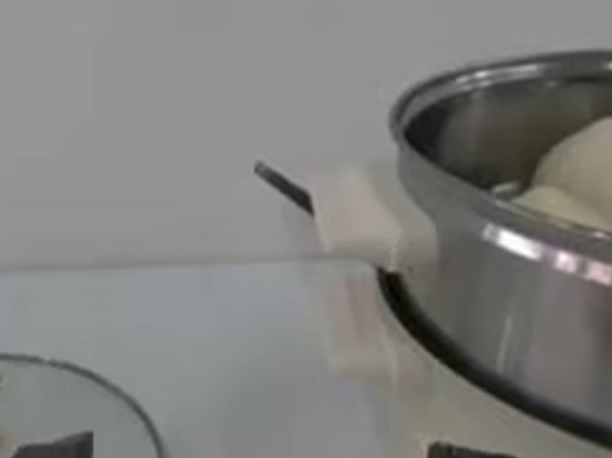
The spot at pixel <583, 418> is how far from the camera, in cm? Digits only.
28.5
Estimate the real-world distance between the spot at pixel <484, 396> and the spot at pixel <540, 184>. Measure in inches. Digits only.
6.6
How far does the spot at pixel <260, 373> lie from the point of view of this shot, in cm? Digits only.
58.2
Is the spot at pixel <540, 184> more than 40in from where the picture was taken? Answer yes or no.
No
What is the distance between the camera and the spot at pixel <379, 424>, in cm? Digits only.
54.0
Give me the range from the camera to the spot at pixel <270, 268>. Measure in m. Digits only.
0.719
